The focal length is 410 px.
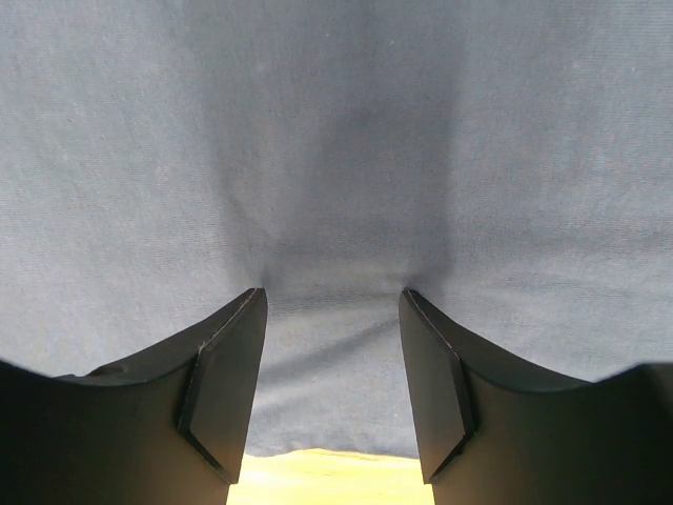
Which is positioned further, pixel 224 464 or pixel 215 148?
pixel 215 148

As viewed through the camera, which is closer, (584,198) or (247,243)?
(584,198)

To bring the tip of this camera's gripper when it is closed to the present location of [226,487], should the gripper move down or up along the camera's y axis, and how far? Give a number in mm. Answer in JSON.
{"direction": "down", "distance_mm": 41}

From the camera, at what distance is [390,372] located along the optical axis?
172 mm

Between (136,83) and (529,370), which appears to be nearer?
(529,370)

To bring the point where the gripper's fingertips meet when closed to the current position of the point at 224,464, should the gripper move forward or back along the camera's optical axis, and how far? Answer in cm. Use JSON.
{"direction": "back", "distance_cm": 5.0}

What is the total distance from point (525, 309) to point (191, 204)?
12.4cm

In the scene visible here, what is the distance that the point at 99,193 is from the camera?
14.6cm

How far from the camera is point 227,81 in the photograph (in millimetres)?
120

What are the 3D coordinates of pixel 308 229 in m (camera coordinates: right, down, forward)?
(-0.010, -0.008, 0.142)

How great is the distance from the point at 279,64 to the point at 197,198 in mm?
54

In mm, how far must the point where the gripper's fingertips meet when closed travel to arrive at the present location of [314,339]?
27

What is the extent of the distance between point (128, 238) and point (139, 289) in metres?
0.025

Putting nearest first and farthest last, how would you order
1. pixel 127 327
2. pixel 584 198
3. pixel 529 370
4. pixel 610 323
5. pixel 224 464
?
1. pixel 529 370
2. pixel 224 464
3. pixel 584 198
4. pixel 610 323
5. pixel 127 327

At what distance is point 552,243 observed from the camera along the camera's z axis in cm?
13.2

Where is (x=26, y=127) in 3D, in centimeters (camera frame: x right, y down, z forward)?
(-10.5, -4.2, 13.7)

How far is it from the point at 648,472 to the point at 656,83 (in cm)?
10.8

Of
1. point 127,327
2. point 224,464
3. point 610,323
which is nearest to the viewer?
point 224,464

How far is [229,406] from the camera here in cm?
10.3

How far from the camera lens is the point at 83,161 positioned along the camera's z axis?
14.0 cm

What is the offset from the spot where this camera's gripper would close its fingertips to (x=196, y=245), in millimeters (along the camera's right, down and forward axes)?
(-50, -20, 3)

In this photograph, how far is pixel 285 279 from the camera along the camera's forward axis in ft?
0.507

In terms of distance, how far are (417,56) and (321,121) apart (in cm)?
3.2

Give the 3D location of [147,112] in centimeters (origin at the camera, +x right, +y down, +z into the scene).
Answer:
(-6.0, -4.4, 12.8)

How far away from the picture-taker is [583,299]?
14.1 cm

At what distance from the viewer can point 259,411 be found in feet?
0.649

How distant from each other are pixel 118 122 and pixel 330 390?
13.4 centimetres
